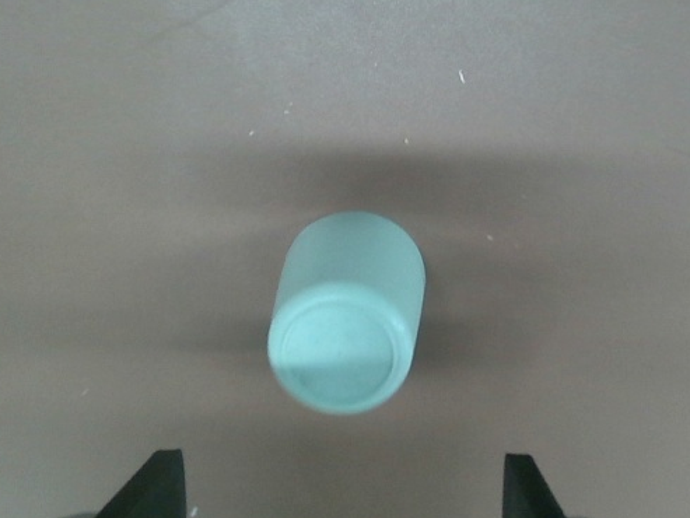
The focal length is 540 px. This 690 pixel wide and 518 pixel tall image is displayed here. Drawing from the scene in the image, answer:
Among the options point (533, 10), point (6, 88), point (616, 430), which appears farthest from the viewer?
point (616, 430)

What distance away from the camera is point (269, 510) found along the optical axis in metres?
0.334

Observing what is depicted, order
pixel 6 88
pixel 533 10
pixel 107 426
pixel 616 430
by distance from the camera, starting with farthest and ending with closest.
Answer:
pixel 107 426 → pixel 616 430 → pixel 6 88 → pixel 533 10

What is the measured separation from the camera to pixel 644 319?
277 millimetres

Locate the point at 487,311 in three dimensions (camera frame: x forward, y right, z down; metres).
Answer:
(0.283, 0.076, 0.028)

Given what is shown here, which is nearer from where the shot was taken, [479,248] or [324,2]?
[324,2]

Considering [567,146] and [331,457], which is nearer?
[567,146]

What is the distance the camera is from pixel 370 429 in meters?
0.311

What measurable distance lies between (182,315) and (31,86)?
0.131m

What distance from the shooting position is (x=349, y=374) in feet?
0.682

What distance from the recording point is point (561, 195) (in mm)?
261

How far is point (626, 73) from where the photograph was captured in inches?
9.49

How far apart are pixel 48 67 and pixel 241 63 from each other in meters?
0.091

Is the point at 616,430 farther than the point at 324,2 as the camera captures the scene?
Yes

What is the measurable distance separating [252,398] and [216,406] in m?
0.022

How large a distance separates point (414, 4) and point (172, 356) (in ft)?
0.719

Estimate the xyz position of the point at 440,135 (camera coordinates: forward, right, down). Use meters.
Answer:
(0.257, 0.046, -0.059)

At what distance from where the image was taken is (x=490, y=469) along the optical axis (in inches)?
12.32

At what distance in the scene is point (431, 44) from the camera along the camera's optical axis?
245 mm

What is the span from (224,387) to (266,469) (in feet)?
0.195

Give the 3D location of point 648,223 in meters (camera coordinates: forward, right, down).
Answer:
(0.261, 0.153, -0.018)

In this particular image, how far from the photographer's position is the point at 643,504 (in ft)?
1.025

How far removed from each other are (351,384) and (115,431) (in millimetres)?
186
